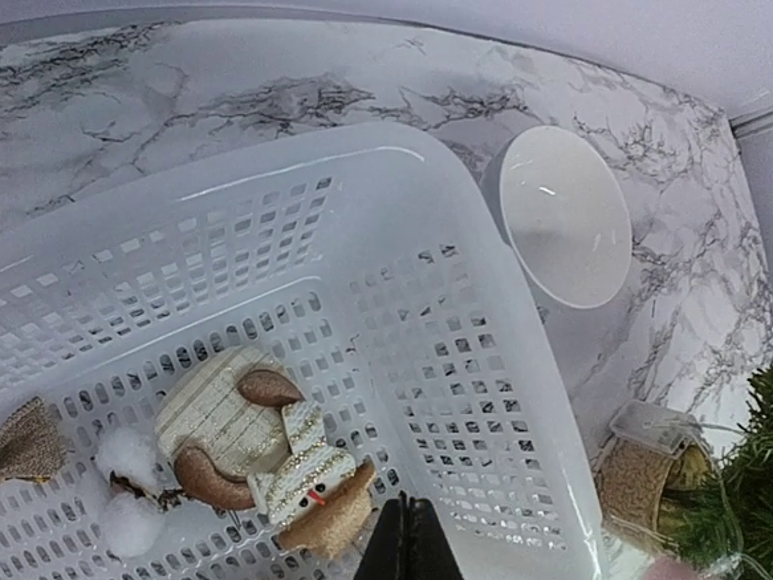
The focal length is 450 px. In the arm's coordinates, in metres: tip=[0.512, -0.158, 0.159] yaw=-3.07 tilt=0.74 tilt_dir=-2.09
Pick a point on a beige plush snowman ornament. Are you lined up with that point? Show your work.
Beige plush snowman ornament: pixel (241, 438)
Going straight down, the gripper lands at: (293, 436)
Offset right in the image ≈ -0.024 m
Offset up in the image ≈ -0.001 m
Image right, in the arm's axes = (cos(yaw), sin(yaw)) = (cos(-3.07), sin(-3.07)) = (-0.997, -0.072)
Image up, in the arm's axes = (-sin(yaw), cos(yaw)) = (0.072, -0.997)
Move = offset right × image right + offset up × image up = -0.024 × (-0.997, -0.072) + (-0.001) × (0.072, -0.997) = (0.024, 0.003) m
Target = tip + move = (0.512, -0.158) + (0.024, 0.003) = (0.536, -0.155) m
Distance to move = √(0.024² + 0.003²) = 0.024 m
Lined up (within 0.02 m)? 0.024 ≥ 0.02, so no
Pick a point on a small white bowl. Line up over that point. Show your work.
Small white bowl: pixel (550, 190)
Going straight down, the gripper lands at: (293, 436)
Offset right in the image ≈ 0.172 m
Offset up in the image ≈ 0.149 m
Image right, in the arm's axes = (cos(yaw), sin(yaw)) = (cos(-3.07), sin(-3.07)) = (-0.997, -0.072)
Image up, in the arm's axes = (-sin(yaw), cos(yaw)) = (0.072, -0.997)
Move = offset right × image right + offset up × image up = 0.172 × (-0.997, -0.072) + 0.149 × (0.072, -0.997) = (-0.161, -0.161) m
Target = tip + move = (0.512, -0.158) + (-0.161, -0.161) = (0.351, -0.319) m
Distance to move = √((-0.161)² + (-0.161)²) = 0.228 m
Already lined up (within 0.02 m)? 0.228 ≥ 0.02, so no
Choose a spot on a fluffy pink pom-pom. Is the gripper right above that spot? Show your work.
Fluffy pink pom-pom: pixel (668, 575)
Going straight down, the gripper lands at: (293, 436)
Offset right in the image ≈ 0.193 m
Offset up in the image ≈ -0.103 m
Image right, in the arm's axes = (cos(yaw), sin(yaw)) = (cos(-3.07), sin(-3.07)) = (-0.997, -0.072)
Image up, in the arm's axes = (-sin(yaw), cos(yaw)) = (0.072, -0.997)
Move = offset right × image right + offset up × image up = 0.193 × (-0.997, -0.072) + (-0.103) × (0.072, -0.997) = (-0.200, 0.089) m
Target = tip + move = (0.512, -0.158) + (-0.200, 0.089) = (0.312, -0.069) m
Distance to move = √((-0.200)² + 0.089²) = 0.219 m
Lined up (within 0.02 m)? 0.219 ≥ 0.02, so no
